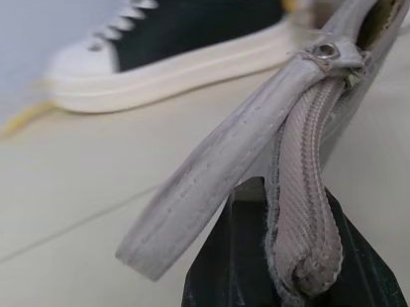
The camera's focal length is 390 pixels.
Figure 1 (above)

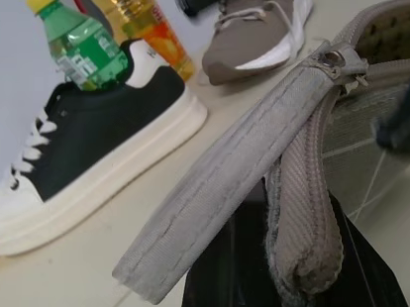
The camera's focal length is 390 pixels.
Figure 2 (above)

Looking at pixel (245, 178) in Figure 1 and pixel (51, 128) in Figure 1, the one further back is pixel (51, 128) in Figure 1.
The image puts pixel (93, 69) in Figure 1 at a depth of 37.3 cm.
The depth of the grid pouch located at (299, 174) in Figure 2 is 6.4 cm.
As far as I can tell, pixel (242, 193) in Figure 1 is 7.6 cm from the camera.
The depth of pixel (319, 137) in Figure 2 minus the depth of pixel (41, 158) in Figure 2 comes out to -30.4 cm.
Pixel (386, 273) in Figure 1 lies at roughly 6.0 cm from the camera.
